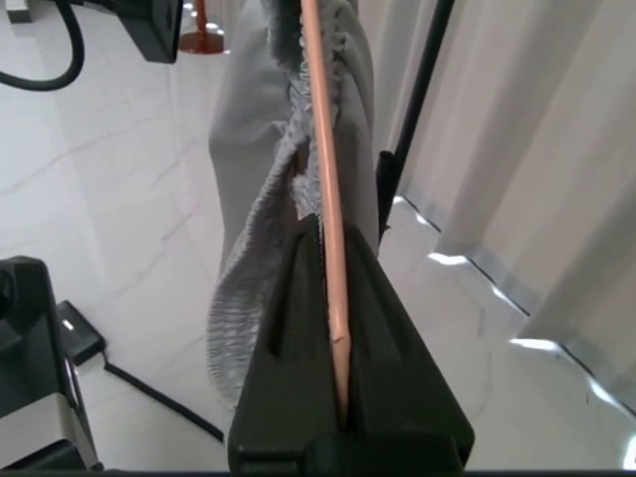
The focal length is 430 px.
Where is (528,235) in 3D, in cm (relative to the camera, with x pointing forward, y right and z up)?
(141.7, 66.5, 1.1)

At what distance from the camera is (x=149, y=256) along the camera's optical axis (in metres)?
1.49

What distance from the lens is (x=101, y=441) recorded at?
40.27 inches

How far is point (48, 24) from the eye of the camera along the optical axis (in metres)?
3.09

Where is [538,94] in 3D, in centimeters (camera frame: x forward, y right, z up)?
(124.9, 61.7, 40.5)

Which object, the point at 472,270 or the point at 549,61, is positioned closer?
the point at 549,61

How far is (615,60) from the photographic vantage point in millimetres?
1065

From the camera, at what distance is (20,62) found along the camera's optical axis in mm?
2563

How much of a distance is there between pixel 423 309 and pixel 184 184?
1092 millimetres

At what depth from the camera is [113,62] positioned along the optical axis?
2.66m

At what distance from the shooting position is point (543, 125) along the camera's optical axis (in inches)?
50.22

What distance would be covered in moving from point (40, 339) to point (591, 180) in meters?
1.29

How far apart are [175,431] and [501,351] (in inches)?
39.67

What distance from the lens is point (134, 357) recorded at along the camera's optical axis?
1.20 m

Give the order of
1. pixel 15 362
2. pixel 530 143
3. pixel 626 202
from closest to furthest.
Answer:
pixel 15 362, pixel 626 202, pixel 530 143

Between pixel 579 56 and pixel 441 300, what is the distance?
0.82m

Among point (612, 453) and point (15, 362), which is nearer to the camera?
point (15, 362)

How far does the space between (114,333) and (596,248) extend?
1.37 meters

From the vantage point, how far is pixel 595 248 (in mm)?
1173

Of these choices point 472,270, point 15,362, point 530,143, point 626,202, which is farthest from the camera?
point 472,270

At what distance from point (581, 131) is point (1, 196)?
202.5 centimetres

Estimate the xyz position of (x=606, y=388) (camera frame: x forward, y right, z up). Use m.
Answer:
(1.309, 0.840, -0.440)

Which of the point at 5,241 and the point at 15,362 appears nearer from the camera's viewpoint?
the point at 15,362
